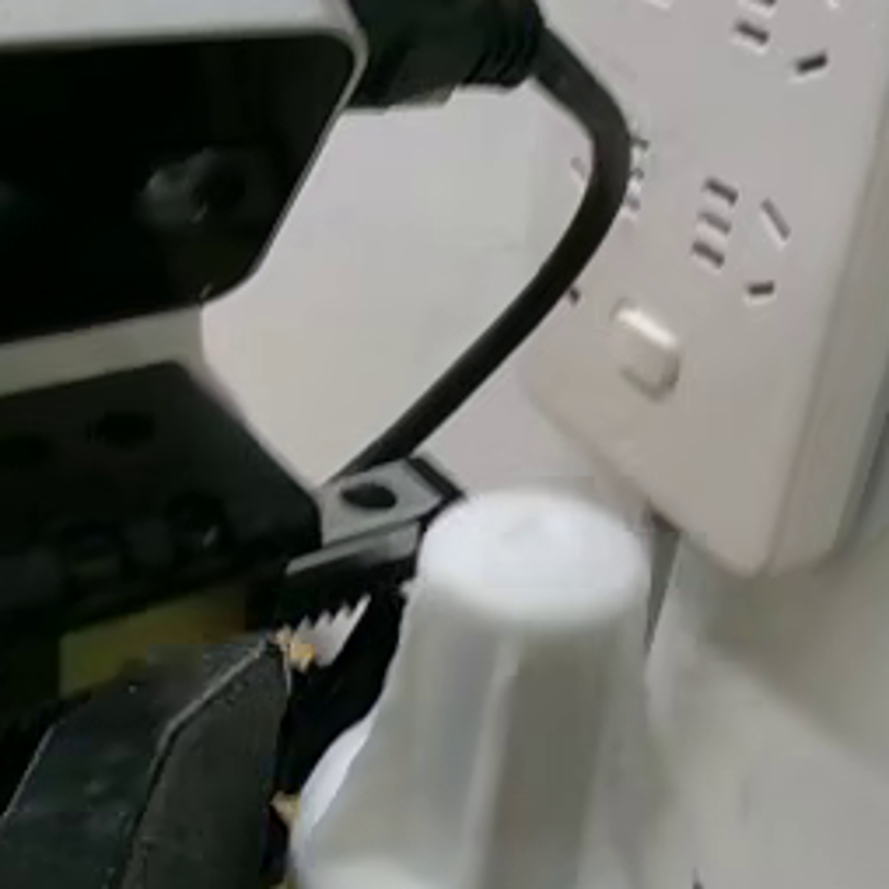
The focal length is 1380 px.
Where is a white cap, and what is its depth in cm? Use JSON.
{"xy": [488, 848], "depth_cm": 8.9}
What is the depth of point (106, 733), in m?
0.078
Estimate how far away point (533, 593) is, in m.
0.085
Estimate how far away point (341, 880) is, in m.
0.094
